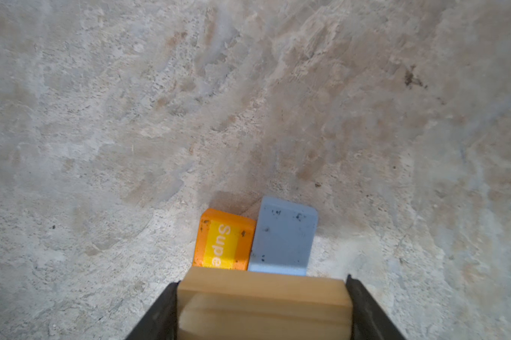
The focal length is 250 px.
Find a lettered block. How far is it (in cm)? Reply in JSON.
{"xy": [224, 239], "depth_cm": 12.8}
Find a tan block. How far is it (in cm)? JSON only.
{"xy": [262, 314], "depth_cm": 7.9}
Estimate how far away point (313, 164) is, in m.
0.138
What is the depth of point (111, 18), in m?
0.144
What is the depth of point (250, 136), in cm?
14.0
